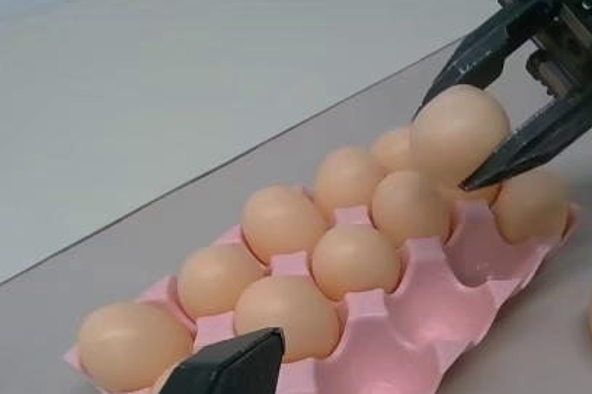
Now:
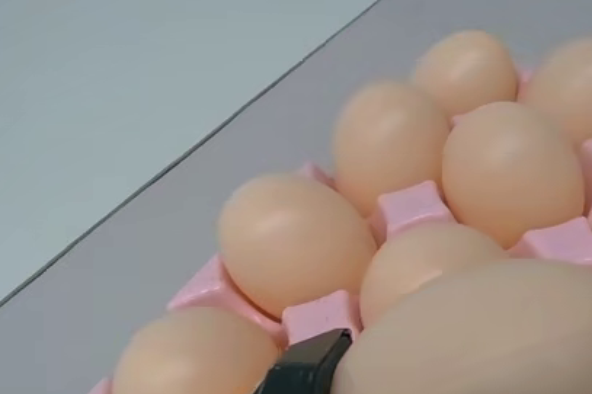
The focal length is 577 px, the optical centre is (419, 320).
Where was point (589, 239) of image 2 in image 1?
[438, 247]
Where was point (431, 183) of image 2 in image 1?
[365, 207]
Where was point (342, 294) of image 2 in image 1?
[304, 253]
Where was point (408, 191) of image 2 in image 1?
[351, 209]
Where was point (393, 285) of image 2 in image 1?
[330, 250]
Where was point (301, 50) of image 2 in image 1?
[310, 108]
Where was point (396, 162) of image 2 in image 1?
[349, 192]
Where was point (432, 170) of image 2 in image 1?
[367, 200]
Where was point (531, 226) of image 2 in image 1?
[411, 236]
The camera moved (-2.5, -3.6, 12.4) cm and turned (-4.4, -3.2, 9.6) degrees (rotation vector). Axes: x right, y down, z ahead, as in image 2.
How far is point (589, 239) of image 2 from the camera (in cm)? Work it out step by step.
Match in image 1: (438, 247)
Lens distortion: small
Without the rotation = (438, 247) rotated by (4.4, 3.2, -9.6) degrees = (454, 196)
Disparity in x = 454 - 589 = -135 px
Pixels from centre = 454 - 419 = 35 px
Depth = (focal length * move right - pixels from centre * move ahead) / disparity = (577 * (-2.5) - 35 * 12.4) / (-135) = (-1442.5 - 434) / (-135) = -1876.5 / (-135) = 13.9 cm
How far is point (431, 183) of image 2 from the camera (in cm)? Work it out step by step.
Match in image 1: (365, 207)
Lens distortion: small
Without the rotation = (365, 207) rotated by (4.4, 3.2, -9.6) degrees = (375, 169)
Disparity in x = 375 - 431 = -56 px
Pixels from centre = 375 - 419 = -44 px
Depth = (focal length * move right - pixels from centre * move ahead) / disparity = (577 * (-2.5) - (-44) * 12.4) / (-56) = (-1442.5 - (-545.6)) / (-56) = -896.9 / (-56) = 16.0 cm
